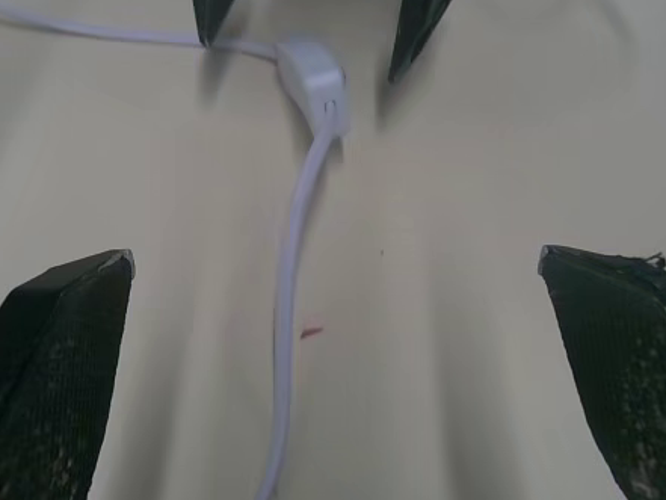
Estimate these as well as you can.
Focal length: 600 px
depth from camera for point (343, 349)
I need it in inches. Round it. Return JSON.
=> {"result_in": 7}
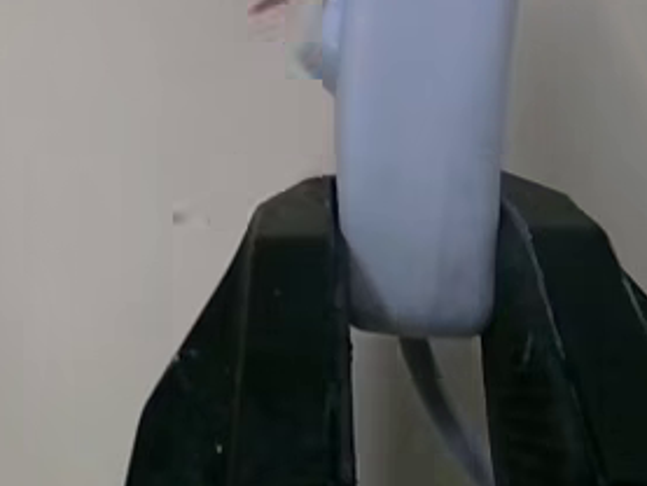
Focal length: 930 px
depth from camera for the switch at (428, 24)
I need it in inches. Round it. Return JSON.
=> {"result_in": 3}
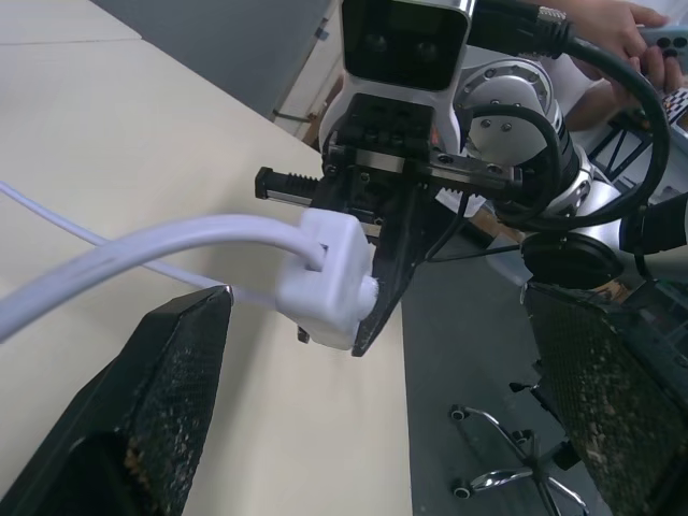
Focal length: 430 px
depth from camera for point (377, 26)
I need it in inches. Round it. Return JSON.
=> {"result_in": 5}
